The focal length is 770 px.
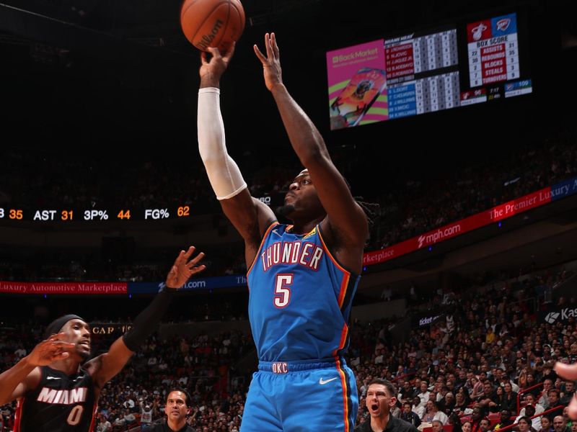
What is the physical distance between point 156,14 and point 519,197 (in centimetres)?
1602

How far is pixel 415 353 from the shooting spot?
19.0 meters

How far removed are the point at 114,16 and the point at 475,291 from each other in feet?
48.4

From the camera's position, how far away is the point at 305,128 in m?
3.24

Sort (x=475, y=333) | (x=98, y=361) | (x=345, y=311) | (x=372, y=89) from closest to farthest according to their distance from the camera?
(x=345, y=311)
(x=98, y=361)
(x=475, y=333)
(x=372, y=89)

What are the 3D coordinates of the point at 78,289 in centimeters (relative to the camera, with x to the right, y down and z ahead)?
(-774, 270, 2828)

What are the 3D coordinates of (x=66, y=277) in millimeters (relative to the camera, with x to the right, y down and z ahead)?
(-8563, 2381, 29562)

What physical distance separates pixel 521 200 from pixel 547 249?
10.8 feet

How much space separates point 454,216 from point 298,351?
19419 millimetres

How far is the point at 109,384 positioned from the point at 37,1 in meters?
12.7

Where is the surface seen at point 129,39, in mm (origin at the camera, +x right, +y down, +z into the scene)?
(-5374, -5984, 25875)

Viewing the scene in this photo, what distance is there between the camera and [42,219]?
28344 mm

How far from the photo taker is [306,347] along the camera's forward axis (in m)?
3.18

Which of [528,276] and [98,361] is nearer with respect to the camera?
[98,361]

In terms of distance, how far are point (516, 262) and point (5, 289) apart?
17.6 m

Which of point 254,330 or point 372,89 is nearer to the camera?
point 254,330

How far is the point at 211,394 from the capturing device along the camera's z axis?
24.0m

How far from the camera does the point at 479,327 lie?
59.8 ft

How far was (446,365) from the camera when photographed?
16094mm

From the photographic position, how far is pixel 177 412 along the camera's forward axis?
252 inches

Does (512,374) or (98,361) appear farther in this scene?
(512,374)

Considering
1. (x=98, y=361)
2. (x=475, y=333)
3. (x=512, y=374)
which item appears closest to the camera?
(x=98, y=361)

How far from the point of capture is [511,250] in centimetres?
2217
